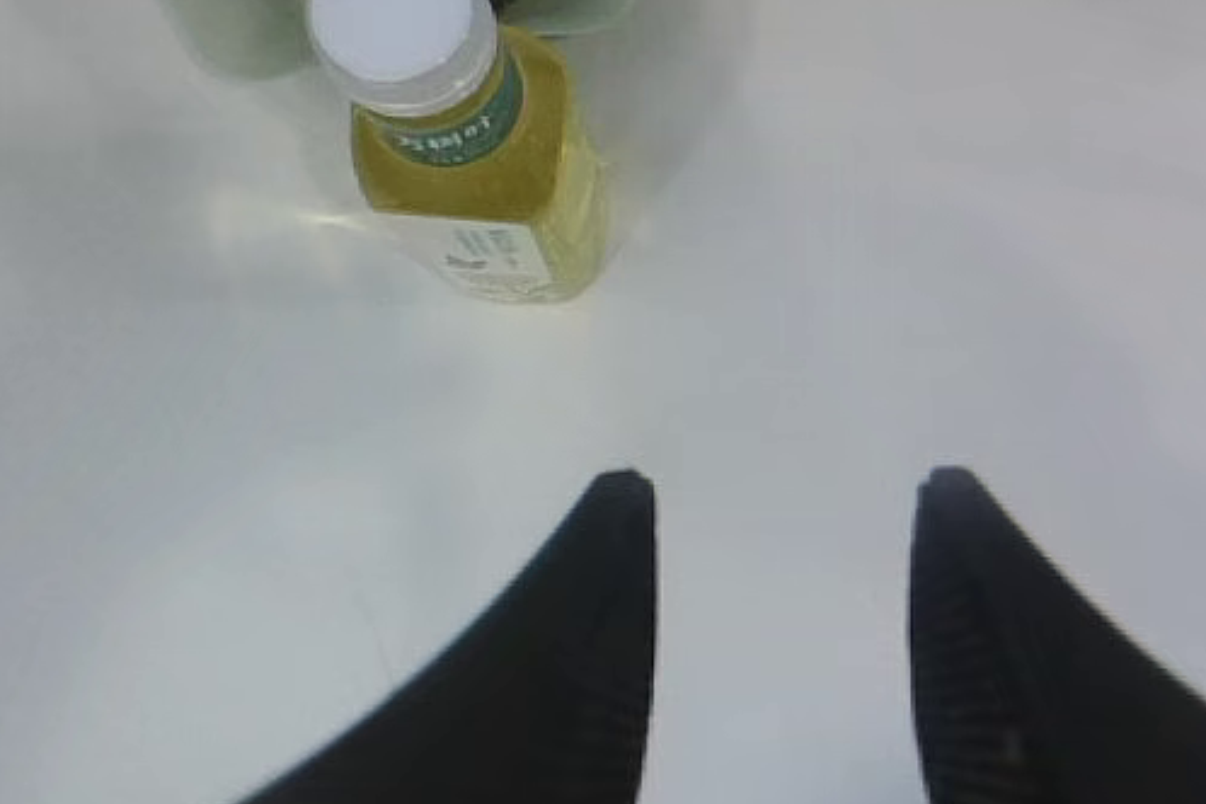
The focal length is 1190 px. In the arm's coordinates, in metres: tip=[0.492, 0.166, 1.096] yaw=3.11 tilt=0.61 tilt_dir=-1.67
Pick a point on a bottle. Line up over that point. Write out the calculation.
Bottle: pixel (473, 156)
Going straight down, the gripper lands at: (731, 535)
Gap right in the picture ≈ -0.073 m
Gap up in the picture ≈ 0.100 m
Picture right, in the arm's axes = (cos(yaw), sin(yaw)) = (cos(3.11), sin(3.11)) = (-1.000, 0.032)
Picture up, in the arm's axes = (-sin(yaw), cos(yaw)) = (-0.032, -1.000)
Move = gap right · picture right + gap up · picture up = -0.073 · (-1.000, 0.032) + 0.100 · (-0.032, -1.000) = (0.070, -0.102) m
Target = tip + move = (0.492, 0.166) + (0.070, -0.102) = (0.562, 0.064) m
Distance to move = √(0.070² + (-0.102)²) = 0.124 m
Lined up to begin with (within 0.02 m)? 0.124 ≥ 0.02, so no
